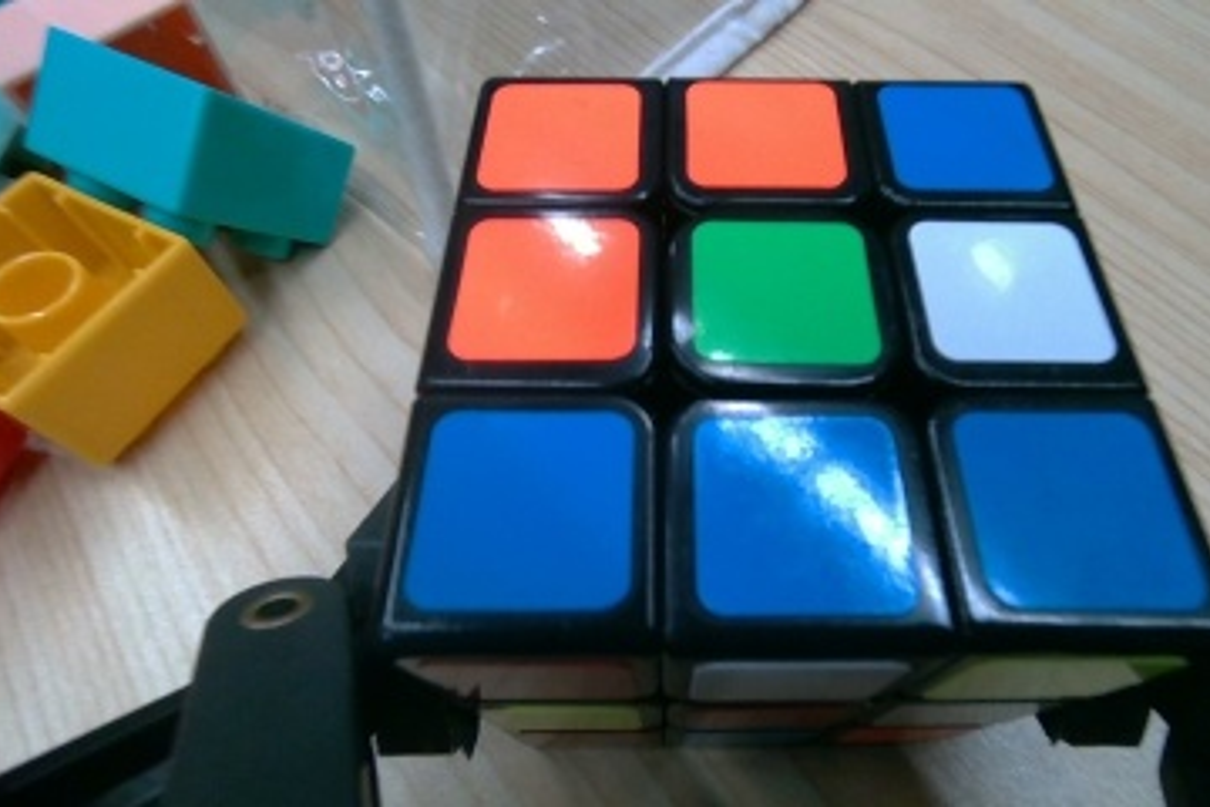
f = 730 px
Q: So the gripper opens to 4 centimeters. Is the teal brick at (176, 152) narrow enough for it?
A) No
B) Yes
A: B) Yes
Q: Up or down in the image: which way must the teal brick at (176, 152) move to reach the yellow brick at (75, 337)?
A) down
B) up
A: A) down
